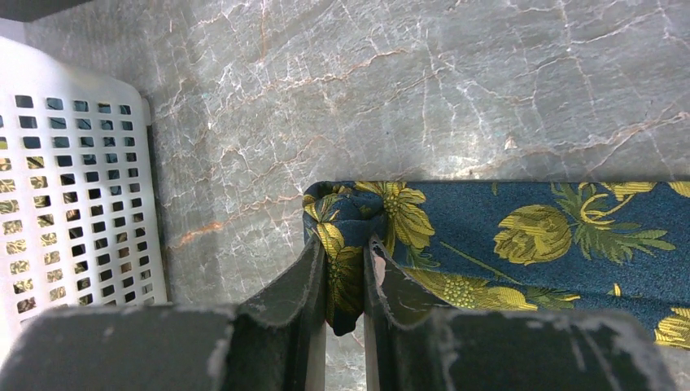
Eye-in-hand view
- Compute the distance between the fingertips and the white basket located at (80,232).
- Approximately 16.6 centimeters
